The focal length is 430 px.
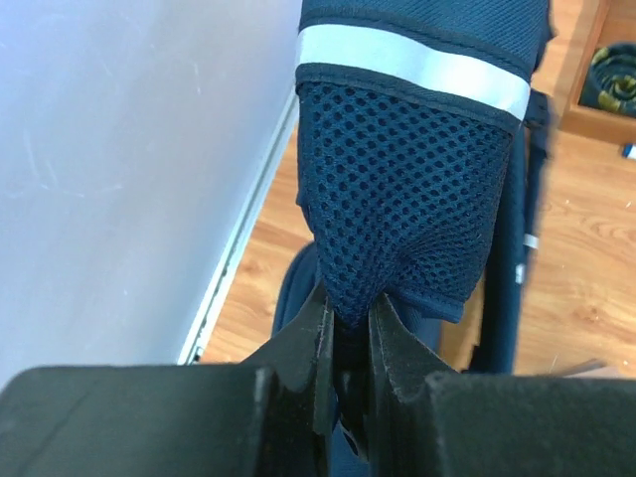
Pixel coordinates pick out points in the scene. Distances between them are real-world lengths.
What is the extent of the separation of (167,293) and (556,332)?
1.478 ft

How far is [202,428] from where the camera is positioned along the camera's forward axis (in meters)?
0.032

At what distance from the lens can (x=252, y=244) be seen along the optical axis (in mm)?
561

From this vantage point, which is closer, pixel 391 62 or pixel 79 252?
pixel 391 62

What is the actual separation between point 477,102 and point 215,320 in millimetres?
486

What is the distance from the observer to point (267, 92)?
60.3 cm

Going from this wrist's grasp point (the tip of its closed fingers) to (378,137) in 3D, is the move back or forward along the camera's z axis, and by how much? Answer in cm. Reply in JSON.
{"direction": "back", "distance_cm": 3.4}

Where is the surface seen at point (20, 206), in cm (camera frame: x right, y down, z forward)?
(-22.9, -2.5, 35.0)

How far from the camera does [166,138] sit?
0.465 metres

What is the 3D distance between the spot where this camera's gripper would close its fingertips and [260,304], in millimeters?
401

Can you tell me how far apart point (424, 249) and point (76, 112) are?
0.350 m

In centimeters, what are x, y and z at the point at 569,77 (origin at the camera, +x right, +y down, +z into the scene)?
(31.4, -20.2, 50.8)

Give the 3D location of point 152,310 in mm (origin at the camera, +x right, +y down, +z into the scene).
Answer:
(-194, 85, 524)

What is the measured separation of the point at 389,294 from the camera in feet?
0.427

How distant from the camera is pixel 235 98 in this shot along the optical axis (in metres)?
0.543

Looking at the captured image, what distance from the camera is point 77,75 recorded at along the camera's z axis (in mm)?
359

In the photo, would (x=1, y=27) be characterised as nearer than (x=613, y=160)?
Yes

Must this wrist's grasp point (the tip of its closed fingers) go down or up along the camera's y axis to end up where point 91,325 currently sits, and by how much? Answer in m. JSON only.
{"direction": "down", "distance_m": 0.068}

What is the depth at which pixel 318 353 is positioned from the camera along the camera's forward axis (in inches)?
3.43

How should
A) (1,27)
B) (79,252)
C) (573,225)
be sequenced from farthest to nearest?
1. (573,225)
2. (79,252)
3. (1,27)

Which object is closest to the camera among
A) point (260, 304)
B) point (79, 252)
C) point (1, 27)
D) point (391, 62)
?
point (391, 62)

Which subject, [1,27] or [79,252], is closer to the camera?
[1,27]

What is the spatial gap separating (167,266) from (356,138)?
45.5cm

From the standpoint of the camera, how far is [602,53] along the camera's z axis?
0.443 metres

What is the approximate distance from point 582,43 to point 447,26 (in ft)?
1.761

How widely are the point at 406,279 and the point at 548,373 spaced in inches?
15.41

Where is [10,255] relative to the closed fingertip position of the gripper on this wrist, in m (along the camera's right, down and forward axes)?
(-0.253, -0.006, 0.206)
